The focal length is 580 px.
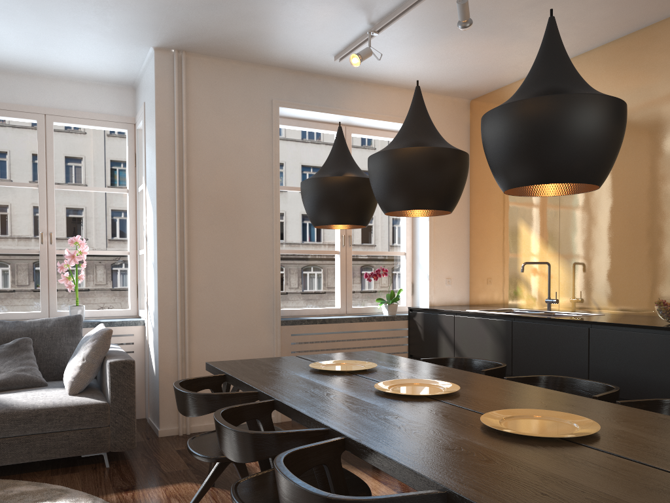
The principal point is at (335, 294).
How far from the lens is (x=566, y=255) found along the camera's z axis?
4423 millimetres

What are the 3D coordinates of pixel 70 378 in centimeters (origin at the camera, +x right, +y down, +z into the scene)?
(-165, 52, 362)

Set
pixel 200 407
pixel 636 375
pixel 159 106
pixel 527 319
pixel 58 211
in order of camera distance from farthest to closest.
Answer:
pixel 58 211 > pixel 159 106 > pixel 527 319 > pixel 636 375 > pixel 200 407

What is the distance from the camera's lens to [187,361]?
4239mm

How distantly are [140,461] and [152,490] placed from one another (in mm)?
558

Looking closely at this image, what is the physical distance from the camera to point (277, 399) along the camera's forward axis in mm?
2253

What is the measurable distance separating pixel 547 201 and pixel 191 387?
10.5ft

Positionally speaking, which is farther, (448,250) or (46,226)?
(448,250)

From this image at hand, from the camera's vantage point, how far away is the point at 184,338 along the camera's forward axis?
4.27 meters

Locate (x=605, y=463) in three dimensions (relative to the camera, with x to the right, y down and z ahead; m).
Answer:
(0.68, 0.43, 1.46)

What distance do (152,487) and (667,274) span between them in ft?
11.1

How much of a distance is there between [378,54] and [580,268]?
2.18 meters

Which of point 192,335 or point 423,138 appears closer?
point 423,138

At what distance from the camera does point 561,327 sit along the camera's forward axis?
11.8 feet

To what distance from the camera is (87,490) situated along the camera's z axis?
3151mm

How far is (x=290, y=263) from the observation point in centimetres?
5218

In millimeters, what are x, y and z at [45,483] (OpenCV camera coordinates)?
(-1616, 1052, 3230)

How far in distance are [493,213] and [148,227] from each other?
2933 mm

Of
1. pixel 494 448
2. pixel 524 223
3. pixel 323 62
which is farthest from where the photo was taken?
pixel 524 223

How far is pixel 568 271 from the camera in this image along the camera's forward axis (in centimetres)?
440

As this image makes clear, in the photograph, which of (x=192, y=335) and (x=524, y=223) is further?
(x=524, y=223)

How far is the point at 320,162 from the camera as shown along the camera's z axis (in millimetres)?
52750

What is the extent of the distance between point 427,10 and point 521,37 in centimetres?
81
